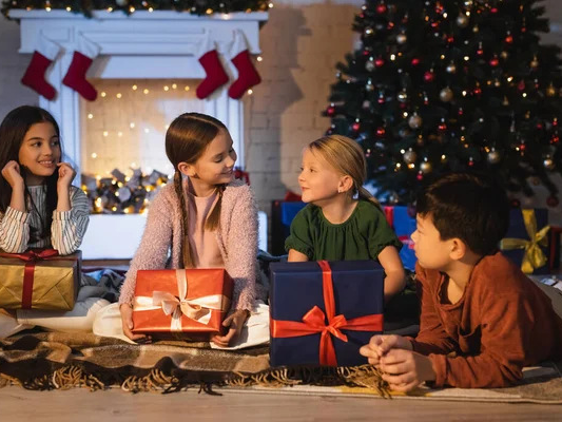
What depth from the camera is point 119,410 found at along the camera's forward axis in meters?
1.98

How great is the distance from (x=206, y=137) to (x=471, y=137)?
82.4 inches

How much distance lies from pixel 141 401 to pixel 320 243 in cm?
86

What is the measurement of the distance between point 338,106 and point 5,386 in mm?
2871

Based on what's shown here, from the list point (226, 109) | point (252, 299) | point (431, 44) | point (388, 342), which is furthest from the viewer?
point (226, 109)

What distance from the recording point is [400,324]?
274 centimetres

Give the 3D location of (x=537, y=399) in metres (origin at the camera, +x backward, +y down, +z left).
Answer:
(-2.04, 0.50, -0.68)

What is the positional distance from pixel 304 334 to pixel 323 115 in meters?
2.72

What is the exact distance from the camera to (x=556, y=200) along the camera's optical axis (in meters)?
4.66

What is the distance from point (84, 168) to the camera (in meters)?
5.24

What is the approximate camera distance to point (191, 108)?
5.37 meters

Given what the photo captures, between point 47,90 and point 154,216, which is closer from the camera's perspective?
point 154,216

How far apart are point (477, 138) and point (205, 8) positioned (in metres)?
1.87

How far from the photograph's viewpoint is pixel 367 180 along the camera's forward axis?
4585mm

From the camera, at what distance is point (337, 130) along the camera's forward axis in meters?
4.48

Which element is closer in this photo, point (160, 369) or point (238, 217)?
point (160, 369)

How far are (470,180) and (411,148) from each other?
211 cm

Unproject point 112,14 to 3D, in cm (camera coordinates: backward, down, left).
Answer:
(-485, -124, 106)

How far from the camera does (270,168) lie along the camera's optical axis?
5425 mm

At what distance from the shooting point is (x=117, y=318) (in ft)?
8.33

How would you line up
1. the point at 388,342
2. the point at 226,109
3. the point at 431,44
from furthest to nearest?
1. the point at 226,109
2. the point at 431,44
3. the point at 388,342

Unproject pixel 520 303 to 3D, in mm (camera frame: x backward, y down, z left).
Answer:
(-2063, 246, -638)

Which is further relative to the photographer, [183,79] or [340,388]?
[183,79]
